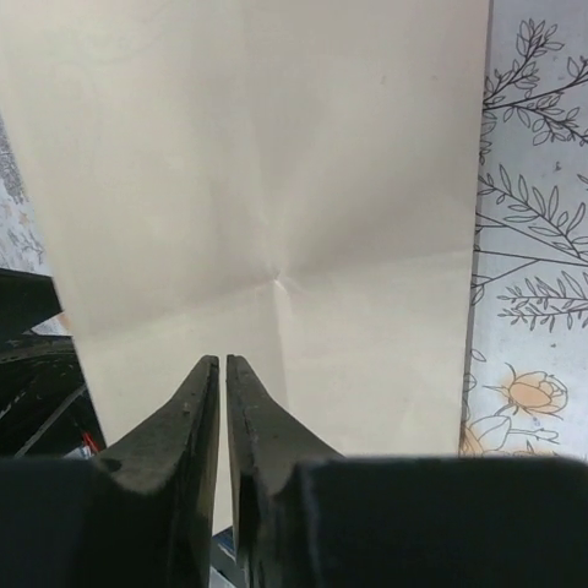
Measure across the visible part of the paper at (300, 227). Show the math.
Real size: about 13.2 cm
Edge pixels: (41, 227), (472, 227)
Size in the image = 472 - 41 = 431 px
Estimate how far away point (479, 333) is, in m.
0.186
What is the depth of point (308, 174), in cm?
17.3
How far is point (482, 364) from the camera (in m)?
0.190
